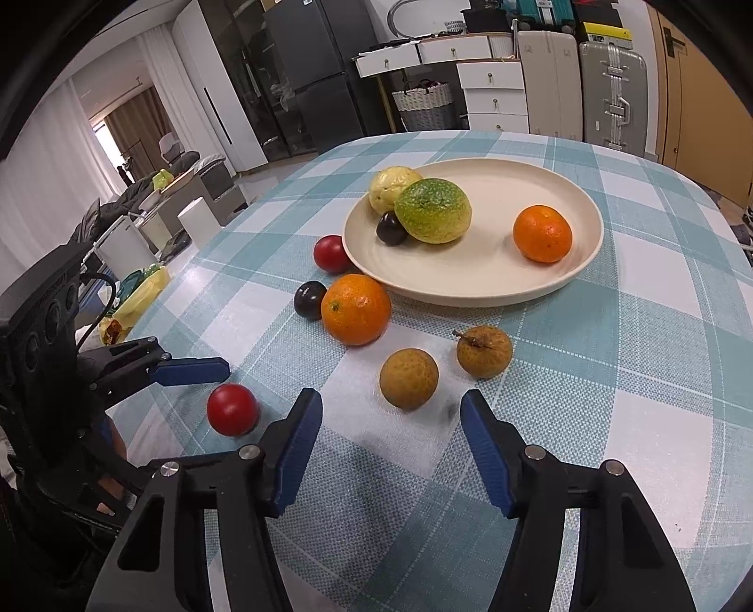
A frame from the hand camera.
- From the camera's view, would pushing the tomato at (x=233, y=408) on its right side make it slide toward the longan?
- no
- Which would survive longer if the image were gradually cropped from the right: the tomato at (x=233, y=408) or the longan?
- the tomato
